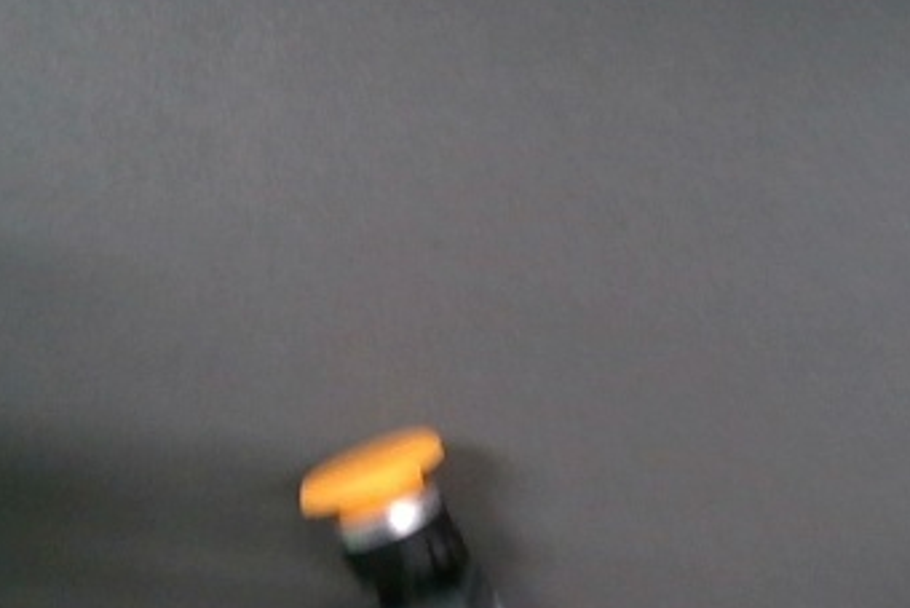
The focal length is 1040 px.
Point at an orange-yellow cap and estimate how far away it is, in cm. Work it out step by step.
Location: (357, 483)
Edges: (304, 511), (441, 442)
Size in the image = √((441 - 304)² + (511 - 442)²) = 153 px
True size ≈ 4.1 cm
Distance from the camera = focal length × true size / size in the image = 1040 × 4.1 / 153 = 27.9 cm
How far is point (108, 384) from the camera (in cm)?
29.4
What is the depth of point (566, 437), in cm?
28.5
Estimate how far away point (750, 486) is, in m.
0.282
